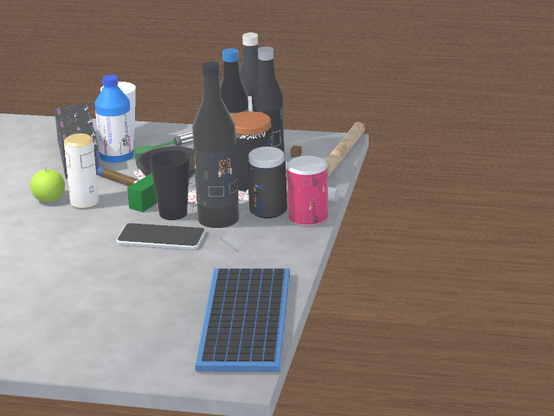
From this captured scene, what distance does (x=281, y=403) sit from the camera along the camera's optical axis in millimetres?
3670

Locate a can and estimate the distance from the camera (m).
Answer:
[307, 191], 2.666 m

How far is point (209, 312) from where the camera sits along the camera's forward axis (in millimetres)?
2418

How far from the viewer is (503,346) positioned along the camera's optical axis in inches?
152.37

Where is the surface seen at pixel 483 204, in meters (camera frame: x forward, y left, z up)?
(4.591, -0.633, 0.012)

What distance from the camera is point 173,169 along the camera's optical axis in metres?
2.68

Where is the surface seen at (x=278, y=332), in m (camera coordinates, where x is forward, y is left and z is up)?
(2.357, -0.002, -0.196)

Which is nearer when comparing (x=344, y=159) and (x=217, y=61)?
(x=344, y=159)

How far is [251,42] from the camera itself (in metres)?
2.92

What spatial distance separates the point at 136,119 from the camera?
5254 millimetres

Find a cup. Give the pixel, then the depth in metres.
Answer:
(170,183), 2.697 metres

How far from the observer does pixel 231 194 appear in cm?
268.9

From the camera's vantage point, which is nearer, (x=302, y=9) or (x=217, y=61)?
(x=217, y=61)

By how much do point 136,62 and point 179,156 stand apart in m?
3.05

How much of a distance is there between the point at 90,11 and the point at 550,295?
2.87m

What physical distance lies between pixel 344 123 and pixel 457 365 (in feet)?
5.08

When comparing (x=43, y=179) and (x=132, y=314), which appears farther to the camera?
(x=43, y=179)

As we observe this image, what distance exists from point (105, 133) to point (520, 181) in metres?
2.10

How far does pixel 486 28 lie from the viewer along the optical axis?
5956mm
